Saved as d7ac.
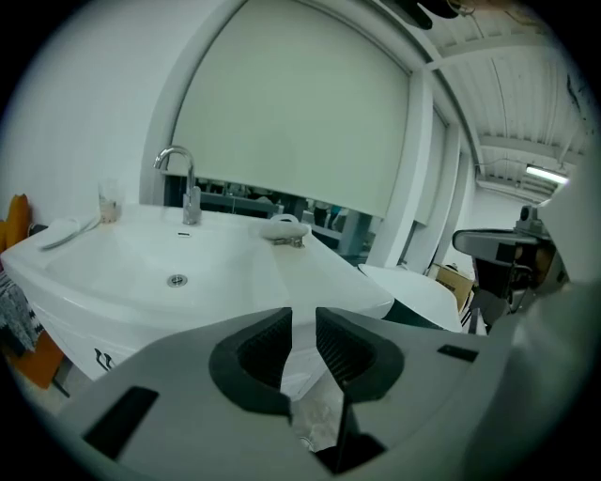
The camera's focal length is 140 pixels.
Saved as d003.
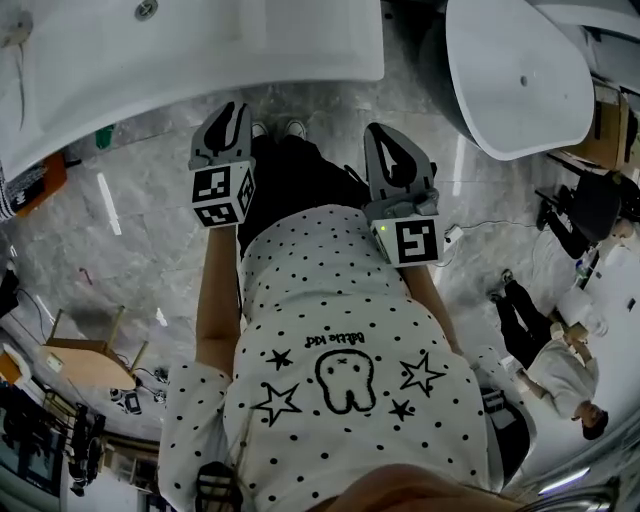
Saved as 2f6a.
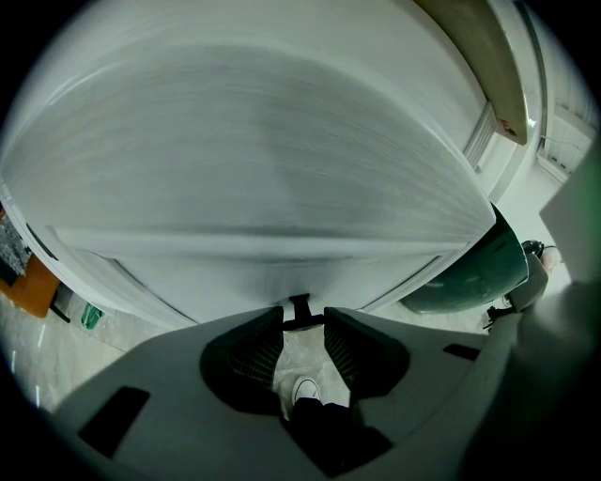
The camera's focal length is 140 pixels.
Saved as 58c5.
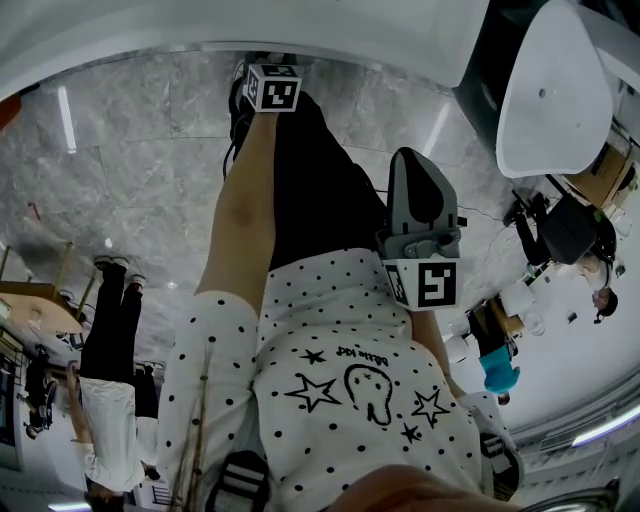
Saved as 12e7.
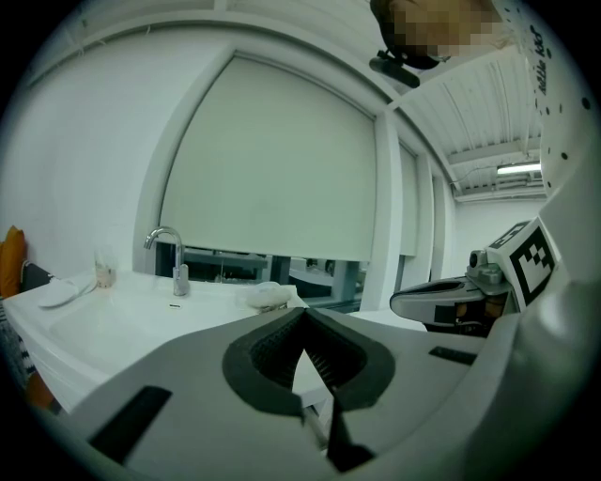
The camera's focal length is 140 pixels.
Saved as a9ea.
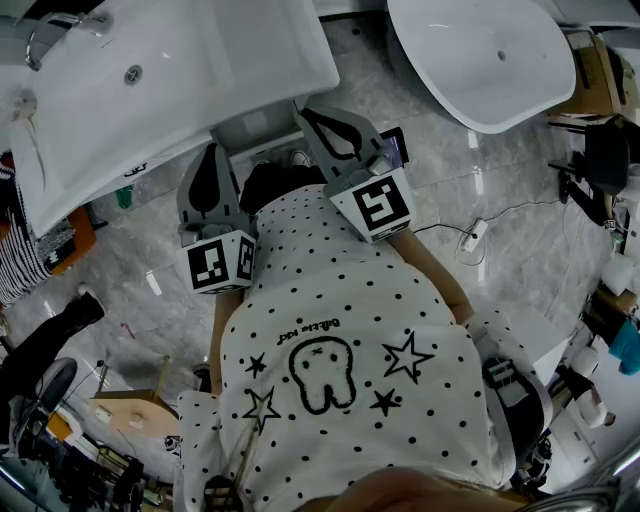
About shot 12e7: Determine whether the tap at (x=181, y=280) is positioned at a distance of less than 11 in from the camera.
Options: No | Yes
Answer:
No
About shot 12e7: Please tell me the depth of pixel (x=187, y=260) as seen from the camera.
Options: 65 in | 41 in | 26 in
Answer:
41 in
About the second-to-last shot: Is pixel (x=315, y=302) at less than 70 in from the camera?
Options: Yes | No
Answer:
Yes
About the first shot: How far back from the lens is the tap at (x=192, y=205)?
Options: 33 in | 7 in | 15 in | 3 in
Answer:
15 in
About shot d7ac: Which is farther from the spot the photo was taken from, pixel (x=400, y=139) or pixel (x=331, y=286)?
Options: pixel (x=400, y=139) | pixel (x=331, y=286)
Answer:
pixel (x=400, y=139)
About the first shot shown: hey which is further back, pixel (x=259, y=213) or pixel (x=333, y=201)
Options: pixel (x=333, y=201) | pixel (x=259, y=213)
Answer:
pixel (x=259, y=213)
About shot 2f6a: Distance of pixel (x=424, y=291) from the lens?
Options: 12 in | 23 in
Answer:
23 in
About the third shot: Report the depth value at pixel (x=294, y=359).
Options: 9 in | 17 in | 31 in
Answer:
17 in
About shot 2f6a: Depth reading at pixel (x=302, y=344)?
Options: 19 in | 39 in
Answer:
19 in
